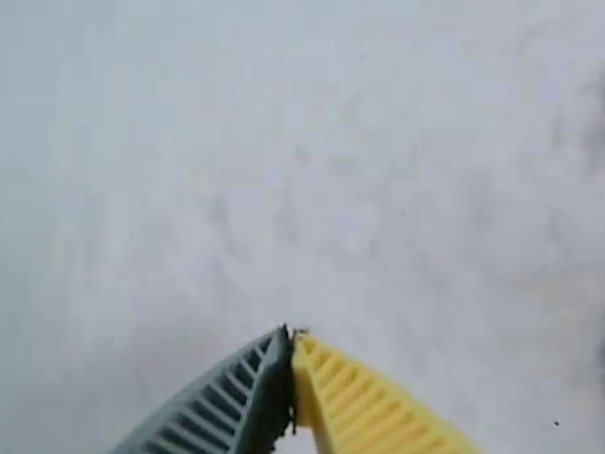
Q: Who is nearer to the camera, the spot at (479, 320) or the spot at (340, 102)?
A: The spot at (479, 320) is in front.
Q: Who is nearer to the camera, the spot at (588, 304) or the spot at (494, 77)?
A: The spot at (588, 304) is in front.
Q: Who is nearer to the camera, the spot at (252, 175) or the spot at (571, 392)?
A: The spot at (571, 392) is in front.
Q: Depth estimate for the spot at (159, 17), please. [centimetres]
A: Its depth is about 28.4 centimeters.
